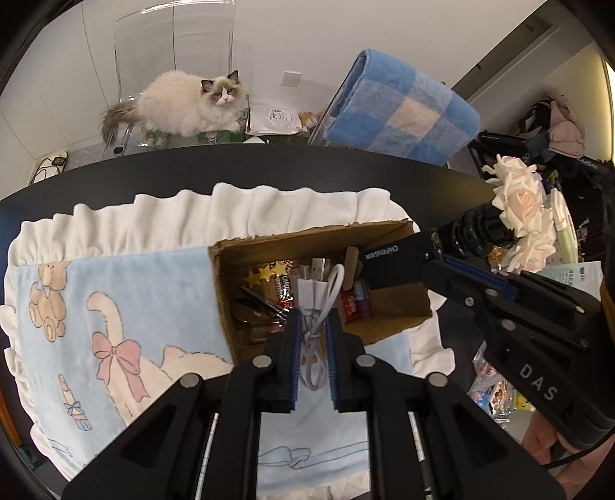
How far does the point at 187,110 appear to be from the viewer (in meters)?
0.56

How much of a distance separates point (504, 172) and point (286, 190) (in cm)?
35.3

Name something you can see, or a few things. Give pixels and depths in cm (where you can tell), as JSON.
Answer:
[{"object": "blue checked towel", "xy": [403, 111], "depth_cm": 50.4}, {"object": "cat", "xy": [192, 101], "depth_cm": 54.4}, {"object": "open cardboard box", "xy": [226, 292]}, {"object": "coiled white USB cable", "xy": [321, 292]}, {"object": "black table", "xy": [115, 181]}]

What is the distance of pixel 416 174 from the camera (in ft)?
1.51

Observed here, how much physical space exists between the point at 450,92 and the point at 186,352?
803 millimetres

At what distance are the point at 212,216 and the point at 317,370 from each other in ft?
0.81

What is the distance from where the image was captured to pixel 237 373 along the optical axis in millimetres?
71

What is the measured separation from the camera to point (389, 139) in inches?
23.53

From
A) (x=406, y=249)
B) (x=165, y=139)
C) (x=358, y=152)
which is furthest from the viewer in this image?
(x=165, y=139)

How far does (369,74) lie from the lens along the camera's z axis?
406mm

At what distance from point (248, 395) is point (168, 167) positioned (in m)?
0.37

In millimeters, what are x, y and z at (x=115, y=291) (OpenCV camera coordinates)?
(-268, 51, 235)

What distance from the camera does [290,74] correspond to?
0.90 metres

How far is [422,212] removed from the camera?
1.430 feet

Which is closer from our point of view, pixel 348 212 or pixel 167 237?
pixel 167 237

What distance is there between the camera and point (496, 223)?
0.995ft

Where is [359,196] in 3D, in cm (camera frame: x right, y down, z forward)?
(7.7, -9.4, 37.0)
